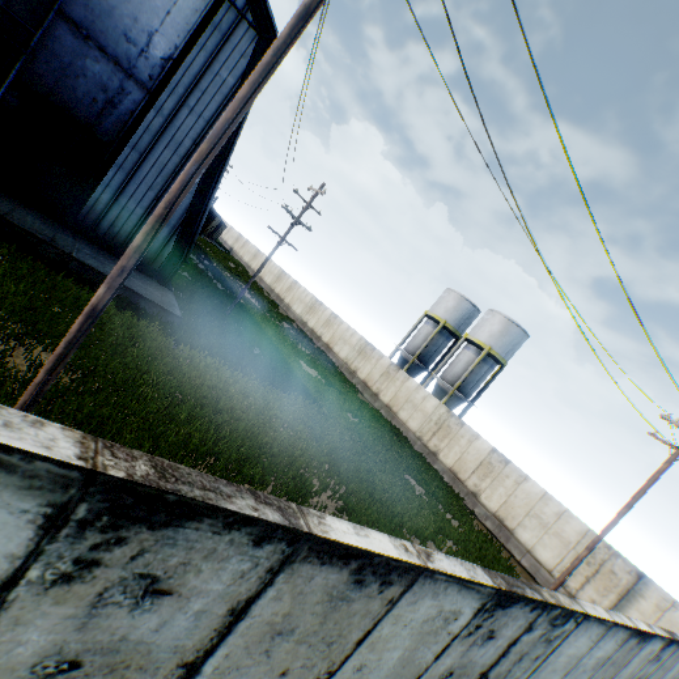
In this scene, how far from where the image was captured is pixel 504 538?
23380mm

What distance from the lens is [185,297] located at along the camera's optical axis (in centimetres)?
2083

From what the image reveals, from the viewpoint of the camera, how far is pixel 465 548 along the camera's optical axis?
17.9 metres

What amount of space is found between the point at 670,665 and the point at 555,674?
20.6 ft

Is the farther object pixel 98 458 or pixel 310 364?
pixel 310 364

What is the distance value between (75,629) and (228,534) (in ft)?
2.61

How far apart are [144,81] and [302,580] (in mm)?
18098

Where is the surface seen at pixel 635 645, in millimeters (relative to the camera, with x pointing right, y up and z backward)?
(4810, -5019, -7382)

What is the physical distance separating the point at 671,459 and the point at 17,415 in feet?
71.4

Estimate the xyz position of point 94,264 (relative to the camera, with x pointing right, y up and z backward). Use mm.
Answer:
(-8665, 2636, -14084)

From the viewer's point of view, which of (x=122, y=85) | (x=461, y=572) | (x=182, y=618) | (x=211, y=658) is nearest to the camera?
(x=182, y=618)

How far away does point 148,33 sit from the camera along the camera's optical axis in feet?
47.2

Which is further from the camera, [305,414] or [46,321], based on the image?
[305,414]

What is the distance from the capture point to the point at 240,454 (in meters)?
11.0

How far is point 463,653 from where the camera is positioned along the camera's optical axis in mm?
4179

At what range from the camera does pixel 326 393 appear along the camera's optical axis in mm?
24452

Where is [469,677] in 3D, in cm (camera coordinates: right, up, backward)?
(132, -349, -453)

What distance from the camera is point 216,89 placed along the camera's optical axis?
16.1 metres

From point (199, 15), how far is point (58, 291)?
1155cm

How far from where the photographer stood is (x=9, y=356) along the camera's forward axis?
310 inches

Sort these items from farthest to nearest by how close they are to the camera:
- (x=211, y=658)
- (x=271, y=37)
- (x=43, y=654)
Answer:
(x=271, y=37)
(x=211, y=658)
(x=43, y=654)

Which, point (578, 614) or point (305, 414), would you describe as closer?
point (578, 614)

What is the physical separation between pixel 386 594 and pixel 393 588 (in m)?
0.07
